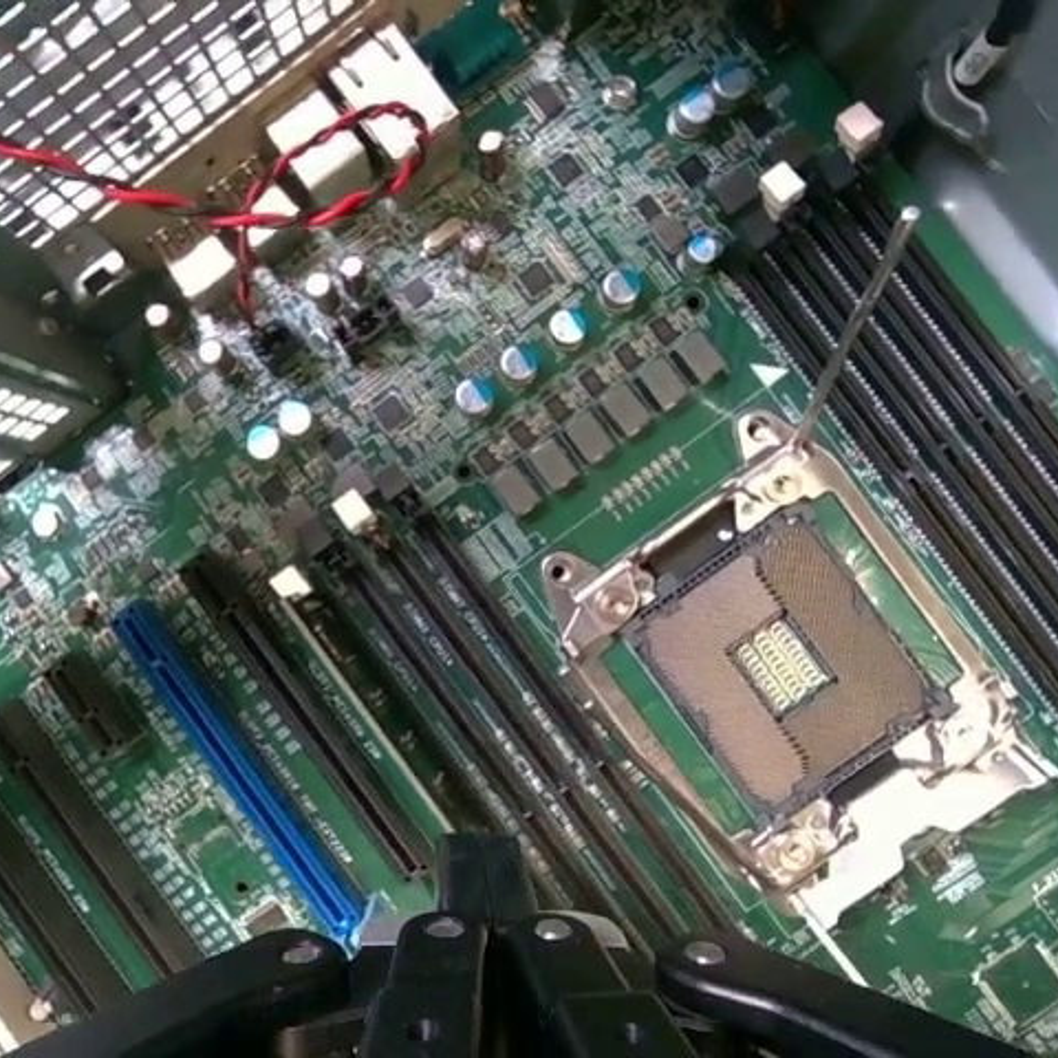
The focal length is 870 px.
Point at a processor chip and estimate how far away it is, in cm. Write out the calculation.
Position in the image: (770, 649)
Edges: (712, 562), (860, 768)
Apparent size = sqrt((860 - 712)**2 + (768 - 562)**2) = 254 px
Actual size ~ 5.8 cm
Distance from the camera = focal length * actual size / apparent size = 870 * 5.8 / 254 = 19.9 cm
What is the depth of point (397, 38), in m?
0.18
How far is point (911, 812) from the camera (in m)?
0.19
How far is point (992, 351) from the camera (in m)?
0.19
